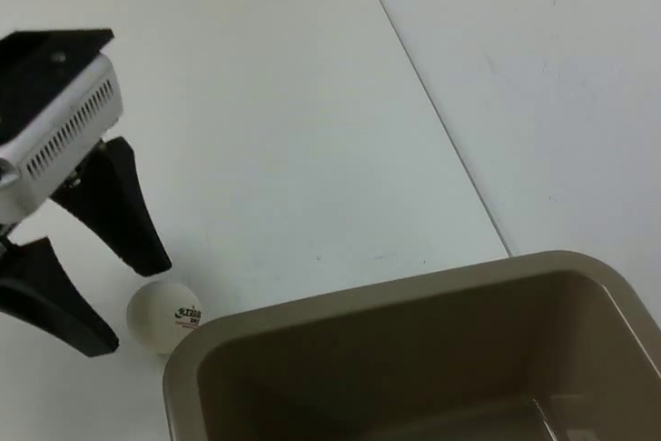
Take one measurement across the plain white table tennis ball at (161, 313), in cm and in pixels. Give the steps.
Actual size ≈ 3.9 cm
Edges: (136, 338), (188, 288)
Size in pixels = √((188 - 136)² + (338 - 288)²) = 72 px
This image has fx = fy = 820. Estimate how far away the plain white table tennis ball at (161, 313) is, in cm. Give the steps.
Depth = focal length · actual size / size in pixels = 820 · 3.9 / 72 = 44.4 cm
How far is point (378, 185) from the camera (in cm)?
59.5
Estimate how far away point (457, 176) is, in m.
0.612
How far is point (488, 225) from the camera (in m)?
0.582
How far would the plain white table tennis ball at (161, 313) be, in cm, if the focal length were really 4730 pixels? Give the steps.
Depth = focal length · actual size / size in pixels = 4730 · 3.9 / 72 = 256.2 cm
